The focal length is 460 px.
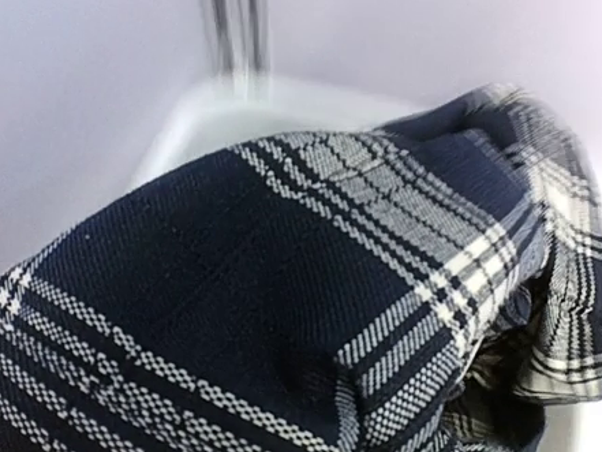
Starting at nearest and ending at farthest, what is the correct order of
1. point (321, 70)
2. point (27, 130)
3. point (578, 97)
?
point (27, 130) < point (578, 97) < point (321, 70)

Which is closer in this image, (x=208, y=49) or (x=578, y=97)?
(x=578, y=97)

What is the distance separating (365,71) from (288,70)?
5.9 centimetres

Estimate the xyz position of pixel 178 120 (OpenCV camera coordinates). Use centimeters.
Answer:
(-8.8, -7.4, 31.4)

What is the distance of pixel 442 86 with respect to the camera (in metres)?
0.268

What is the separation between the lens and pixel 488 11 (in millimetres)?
213

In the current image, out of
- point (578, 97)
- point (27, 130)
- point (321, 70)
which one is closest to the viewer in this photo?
point (27, 130)

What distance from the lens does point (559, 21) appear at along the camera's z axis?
0.196 m

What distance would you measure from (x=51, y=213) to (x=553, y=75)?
11.20 inches

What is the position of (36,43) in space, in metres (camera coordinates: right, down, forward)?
(-0.118, -0.079, 0.170)

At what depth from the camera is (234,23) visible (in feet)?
0.953

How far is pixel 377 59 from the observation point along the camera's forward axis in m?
0.274

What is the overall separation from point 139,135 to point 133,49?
6.0 cm

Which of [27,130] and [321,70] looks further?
[321,70]

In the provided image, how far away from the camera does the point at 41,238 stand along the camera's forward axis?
218 millimetres

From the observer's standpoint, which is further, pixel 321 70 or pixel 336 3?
pixel 321 70

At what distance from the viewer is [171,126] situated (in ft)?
1.019

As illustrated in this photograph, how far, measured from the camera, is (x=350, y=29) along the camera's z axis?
263 mm

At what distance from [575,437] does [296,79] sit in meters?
0.396

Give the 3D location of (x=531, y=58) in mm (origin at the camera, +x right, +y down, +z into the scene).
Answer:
(126, -94, 221)

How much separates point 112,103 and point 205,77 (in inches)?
3.93

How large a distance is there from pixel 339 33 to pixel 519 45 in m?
0.110

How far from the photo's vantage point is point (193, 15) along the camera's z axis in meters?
0.279
